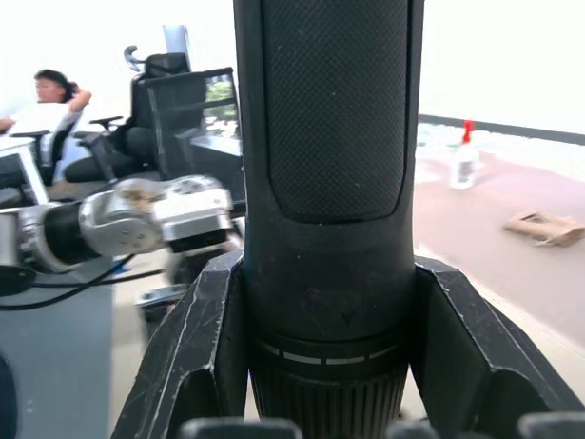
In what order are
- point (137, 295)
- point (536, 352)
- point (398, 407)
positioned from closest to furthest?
point (536, 352) < point (398, 407) < point (137, 295)

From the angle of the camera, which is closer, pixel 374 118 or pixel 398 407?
pixel 374 118

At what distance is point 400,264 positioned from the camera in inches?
2.83

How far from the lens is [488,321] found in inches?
2.44

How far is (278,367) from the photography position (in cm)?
7.6

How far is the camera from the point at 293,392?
7.6cm

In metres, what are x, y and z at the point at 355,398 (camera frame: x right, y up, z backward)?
(0.013, -0.036, -0.075)

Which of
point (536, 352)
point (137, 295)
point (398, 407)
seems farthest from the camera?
point (137, 295)

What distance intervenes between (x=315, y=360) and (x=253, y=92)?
5.1cm

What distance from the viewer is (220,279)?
75 millimetres

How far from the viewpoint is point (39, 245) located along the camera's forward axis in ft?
1.12

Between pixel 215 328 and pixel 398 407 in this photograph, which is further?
pixel 398 407

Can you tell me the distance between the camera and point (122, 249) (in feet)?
1.15

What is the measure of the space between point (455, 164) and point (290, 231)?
0.66 metres

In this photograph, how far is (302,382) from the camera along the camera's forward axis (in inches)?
2.91

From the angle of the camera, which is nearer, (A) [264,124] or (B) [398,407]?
(A) [264,124]

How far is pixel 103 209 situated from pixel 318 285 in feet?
1.07

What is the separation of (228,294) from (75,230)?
13.15 inches

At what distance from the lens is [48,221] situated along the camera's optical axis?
34.8 cm

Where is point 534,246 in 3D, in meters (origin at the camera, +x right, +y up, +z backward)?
(0.304, -0.033, -0.460)

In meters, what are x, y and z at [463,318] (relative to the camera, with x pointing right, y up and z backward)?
(0.029, -0.017, -0.062)

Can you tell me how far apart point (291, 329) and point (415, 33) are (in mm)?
57

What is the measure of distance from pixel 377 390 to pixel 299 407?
0.65 inches
